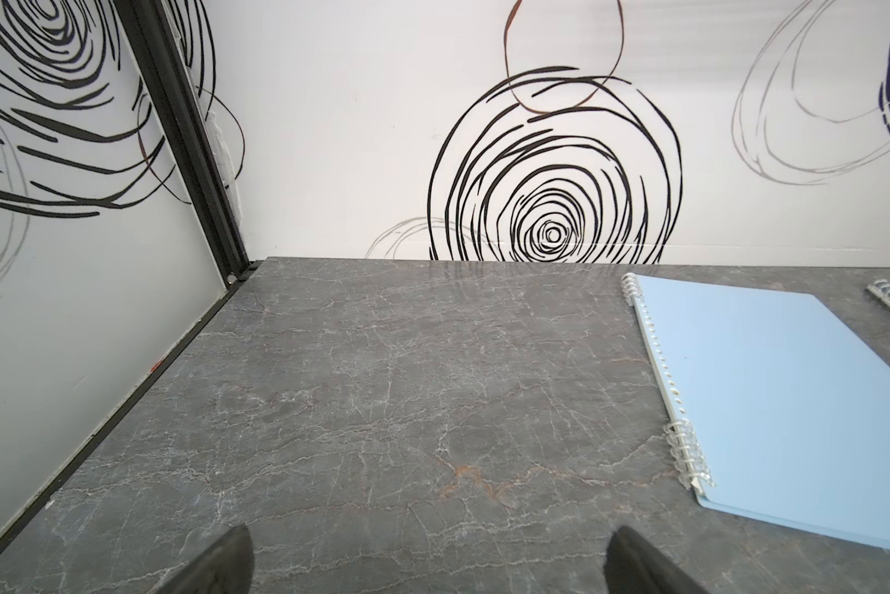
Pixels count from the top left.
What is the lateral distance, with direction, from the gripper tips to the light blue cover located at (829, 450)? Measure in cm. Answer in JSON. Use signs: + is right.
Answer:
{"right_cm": 26.9}
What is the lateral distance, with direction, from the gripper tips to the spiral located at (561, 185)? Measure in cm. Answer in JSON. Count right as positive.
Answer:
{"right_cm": 16.0}
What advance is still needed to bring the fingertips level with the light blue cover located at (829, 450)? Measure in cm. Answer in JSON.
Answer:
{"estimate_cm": 12.3}
